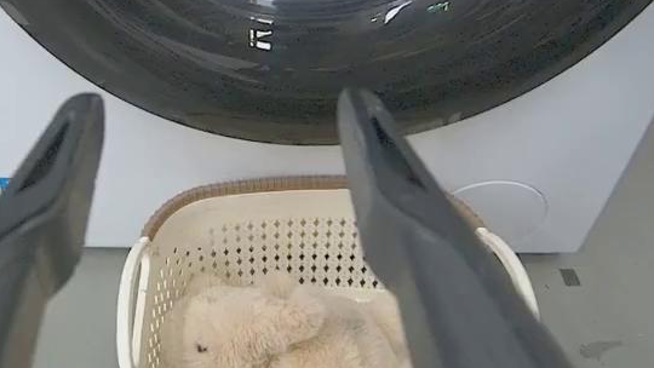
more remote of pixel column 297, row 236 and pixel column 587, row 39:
pixel column 297, row 236
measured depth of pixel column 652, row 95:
52 centimeters
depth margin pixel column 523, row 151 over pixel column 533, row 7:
16 centimeters
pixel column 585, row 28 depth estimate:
40 centimeters
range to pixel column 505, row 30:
41 centimeters
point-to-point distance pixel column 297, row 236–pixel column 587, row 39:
31 centimeters
